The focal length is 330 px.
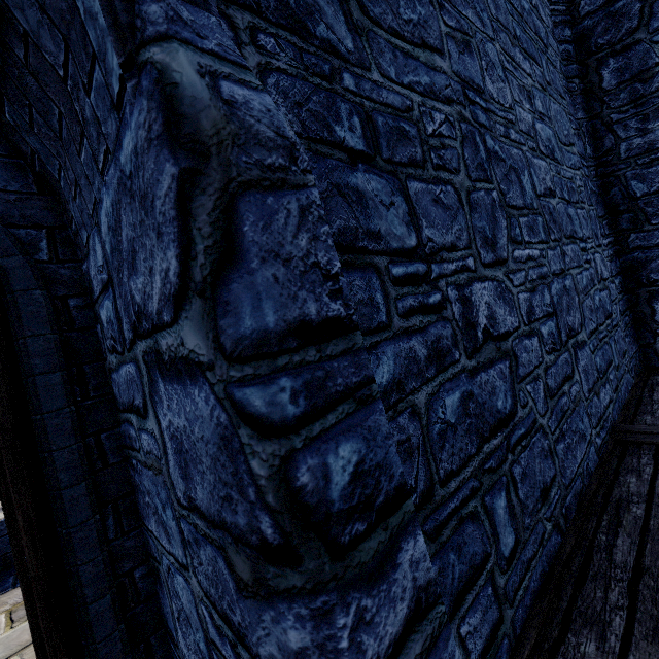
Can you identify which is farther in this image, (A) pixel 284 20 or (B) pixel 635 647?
(B) pixel 635 647

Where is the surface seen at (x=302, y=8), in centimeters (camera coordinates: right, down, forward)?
(-11, -128, 131)

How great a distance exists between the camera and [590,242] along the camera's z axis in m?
4.12

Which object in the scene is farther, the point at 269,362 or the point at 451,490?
the point at 451,490

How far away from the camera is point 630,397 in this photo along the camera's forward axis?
4.04 metres

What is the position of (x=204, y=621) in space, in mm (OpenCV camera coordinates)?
(-432, 1007, 1137)

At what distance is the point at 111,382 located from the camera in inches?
69.1

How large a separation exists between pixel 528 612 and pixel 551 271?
2.47m

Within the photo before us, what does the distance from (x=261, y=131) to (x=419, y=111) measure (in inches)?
55.7

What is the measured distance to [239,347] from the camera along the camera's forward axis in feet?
2.31

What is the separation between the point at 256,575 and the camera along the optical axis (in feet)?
2.45

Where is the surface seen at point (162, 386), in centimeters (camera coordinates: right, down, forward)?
(-52, 18, 103)

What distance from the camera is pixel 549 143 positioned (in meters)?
3.56

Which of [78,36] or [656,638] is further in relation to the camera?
[656,638]

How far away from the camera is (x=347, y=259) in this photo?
4.09 feet

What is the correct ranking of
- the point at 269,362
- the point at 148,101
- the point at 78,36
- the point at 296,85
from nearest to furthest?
the point at 269,362
the point at 148,101
the point at 78,36
the point at 296,85

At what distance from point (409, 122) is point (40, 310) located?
206 centimetres

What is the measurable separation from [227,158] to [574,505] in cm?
302

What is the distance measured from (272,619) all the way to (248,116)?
1.15m

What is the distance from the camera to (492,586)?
152 centimetres

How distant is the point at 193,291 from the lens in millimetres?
750

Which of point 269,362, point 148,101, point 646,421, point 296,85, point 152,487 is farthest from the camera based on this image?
point 646,421

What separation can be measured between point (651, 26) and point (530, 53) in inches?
103
